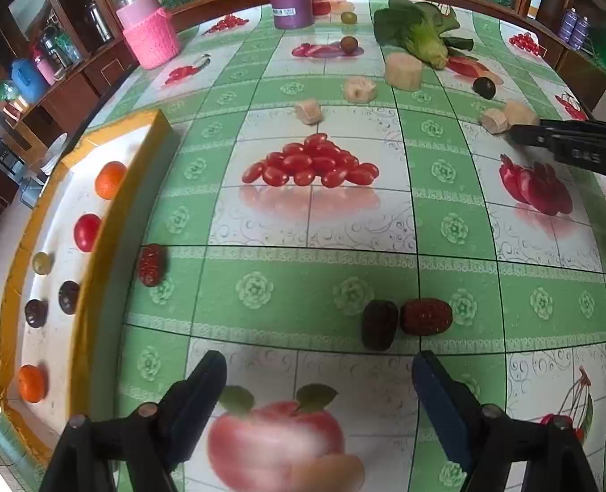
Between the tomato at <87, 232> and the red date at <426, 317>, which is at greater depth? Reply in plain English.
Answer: Of the tomato at <87, 232> and the red date at <426, 317>, the camera is farther from the tomato.
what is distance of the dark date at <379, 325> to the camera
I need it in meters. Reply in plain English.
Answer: The z-distance from the camera to the dark date at <379, 325> is 0.126 meters.
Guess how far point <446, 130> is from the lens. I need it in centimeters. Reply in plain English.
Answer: The camera sees point <446, 130> at a depth of 19.8 centimeters.
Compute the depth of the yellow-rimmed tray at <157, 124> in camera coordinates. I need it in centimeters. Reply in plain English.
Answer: The yellow-rimmed tray at <157, 124> lies at roughly 19.1 centimeters from the camera.
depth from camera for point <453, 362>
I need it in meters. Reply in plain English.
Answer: Seen from the camera, point <453, 362> lies at a depth of 0.126 meters.
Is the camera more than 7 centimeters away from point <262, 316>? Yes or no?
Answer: yes
